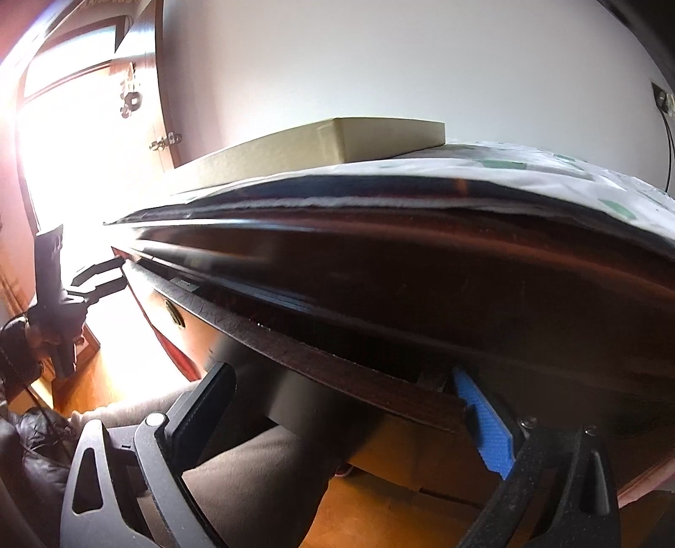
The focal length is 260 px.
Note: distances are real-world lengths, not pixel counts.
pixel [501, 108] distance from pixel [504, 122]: 34 millimeters
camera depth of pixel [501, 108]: 385 millimeters
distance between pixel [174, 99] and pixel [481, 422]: 1472 millimeters
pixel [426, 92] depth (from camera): 453 millimeters
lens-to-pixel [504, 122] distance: 401 millimeters
